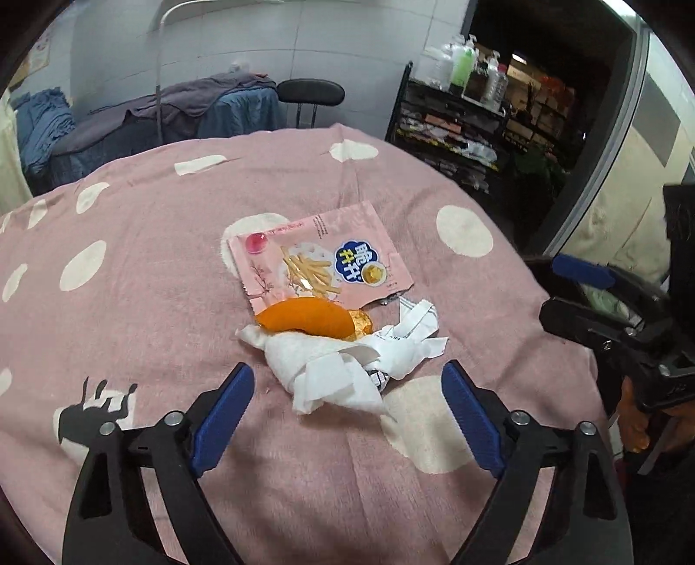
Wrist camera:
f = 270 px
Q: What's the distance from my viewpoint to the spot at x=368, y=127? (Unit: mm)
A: 1142
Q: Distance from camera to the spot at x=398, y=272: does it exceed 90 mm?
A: Yes
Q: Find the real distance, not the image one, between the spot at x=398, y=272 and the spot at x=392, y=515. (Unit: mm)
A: 184
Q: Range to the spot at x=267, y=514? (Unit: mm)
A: 83
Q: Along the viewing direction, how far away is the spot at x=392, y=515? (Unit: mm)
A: 89
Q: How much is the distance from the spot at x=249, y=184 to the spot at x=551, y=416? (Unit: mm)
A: 320
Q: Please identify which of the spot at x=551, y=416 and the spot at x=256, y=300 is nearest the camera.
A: spot at x=551, y=416
